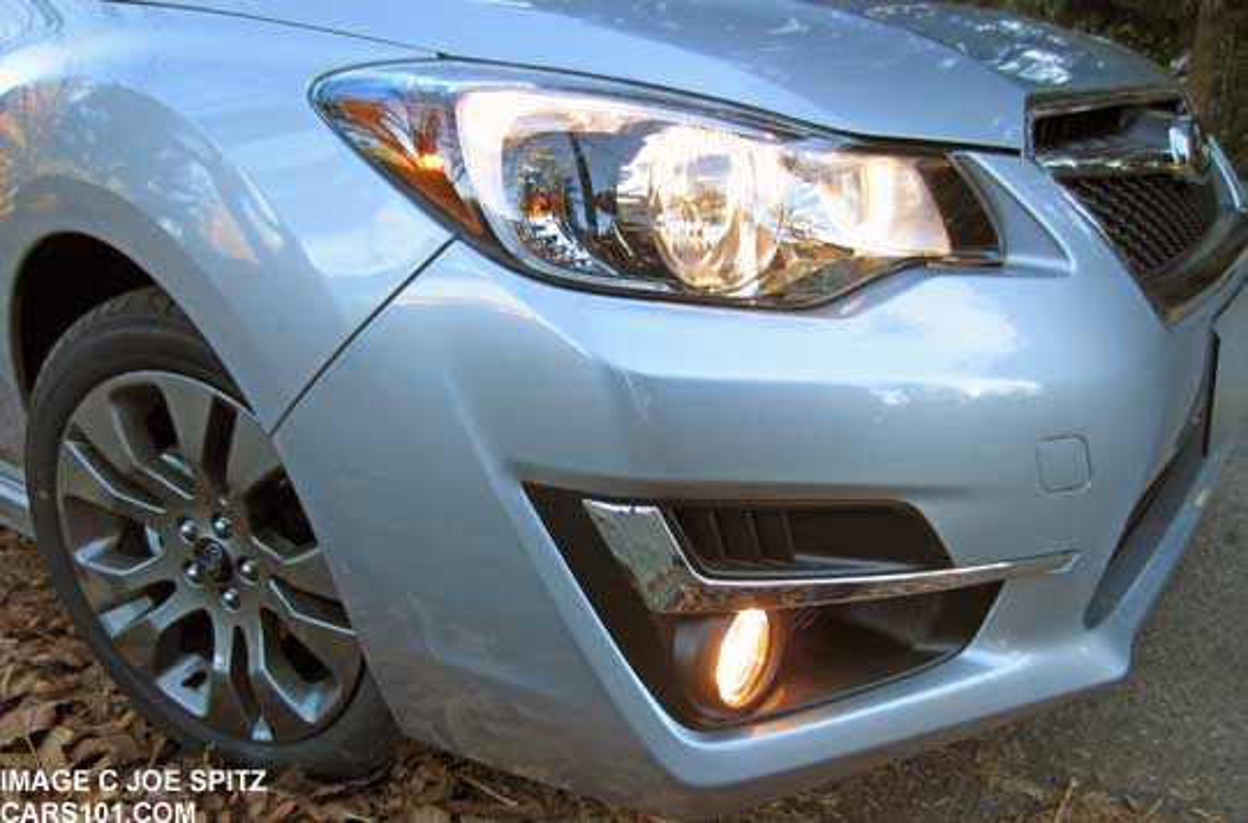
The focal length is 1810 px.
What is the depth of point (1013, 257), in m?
1.711
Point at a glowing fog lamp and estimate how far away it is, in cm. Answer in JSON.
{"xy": [743, 657], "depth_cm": 172.6}
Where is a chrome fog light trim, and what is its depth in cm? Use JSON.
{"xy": [706, 592], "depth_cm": 164.6}
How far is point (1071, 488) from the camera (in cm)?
169.0
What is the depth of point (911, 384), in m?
1.622
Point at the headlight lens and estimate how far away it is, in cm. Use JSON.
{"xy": [652, 183], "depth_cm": 164.8}
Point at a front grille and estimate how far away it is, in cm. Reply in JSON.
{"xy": [1140, 188], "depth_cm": 195.9}
